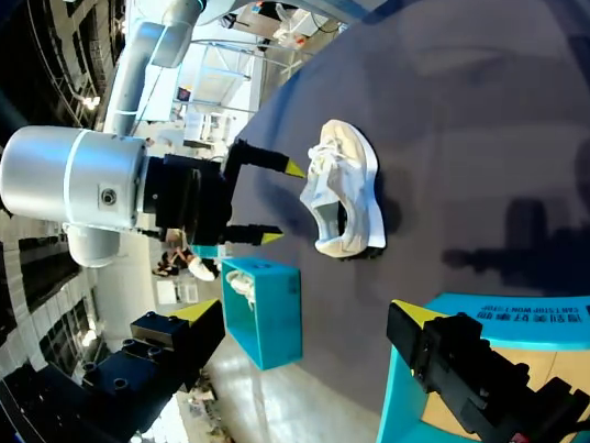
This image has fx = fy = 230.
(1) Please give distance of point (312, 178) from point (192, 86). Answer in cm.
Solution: roughly 399.2 cm
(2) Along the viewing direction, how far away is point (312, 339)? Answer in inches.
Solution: Estimated at 23.4 in.
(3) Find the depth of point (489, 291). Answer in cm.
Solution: 23.1 cm or so.
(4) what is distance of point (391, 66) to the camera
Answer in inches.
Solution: Maybe 14.3 in.
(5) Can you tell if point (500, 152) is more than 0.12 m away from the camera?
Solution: Yes
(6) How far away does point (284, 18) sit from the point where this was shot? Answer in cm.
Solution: Point (284, 18) sits about 174.9 cm away.
